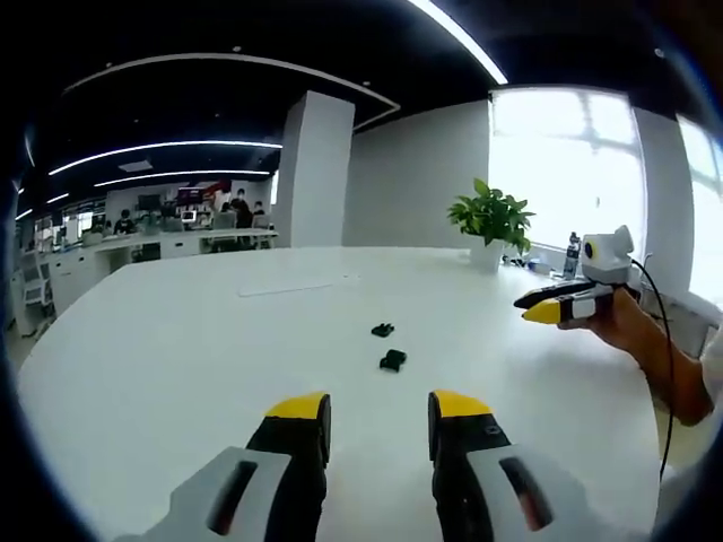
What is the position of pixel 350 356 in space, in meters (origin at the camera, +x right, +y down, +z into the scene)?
(-0.021, 0.074, 0.234)

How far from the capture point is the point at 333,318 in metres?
0.321

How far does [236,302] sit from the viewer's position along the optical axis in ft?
1.120

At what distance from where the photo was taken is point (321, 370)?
20.6 centimetres

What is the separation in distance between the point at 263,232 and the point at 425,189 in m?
1.839

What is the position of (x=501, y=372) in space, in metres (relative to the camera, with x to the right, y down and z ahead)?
(0.136, 0.093, 0.213)

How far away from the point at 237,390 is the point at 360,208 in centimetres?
339.5

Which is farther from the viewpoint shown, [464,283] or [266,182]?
[266,182]

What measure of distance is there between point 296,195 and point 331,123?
88.2 cm

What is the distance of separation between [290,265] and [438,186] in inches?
90.16

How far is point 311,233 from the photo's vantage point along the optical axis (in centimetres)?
237.5

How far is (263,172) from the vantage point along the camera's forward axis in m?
4.378

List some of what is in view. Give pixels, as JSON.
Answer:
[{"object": "white table", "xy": [170, 361]}]

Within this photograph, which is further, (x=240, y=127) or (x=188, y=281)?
(x=240, y=127)

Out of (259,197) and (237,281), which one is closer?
(237,281)

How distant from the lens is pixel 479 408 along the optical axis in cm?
8.6

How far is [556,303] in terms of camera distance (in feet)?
0.726

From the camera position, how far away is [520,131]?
5.647 ft
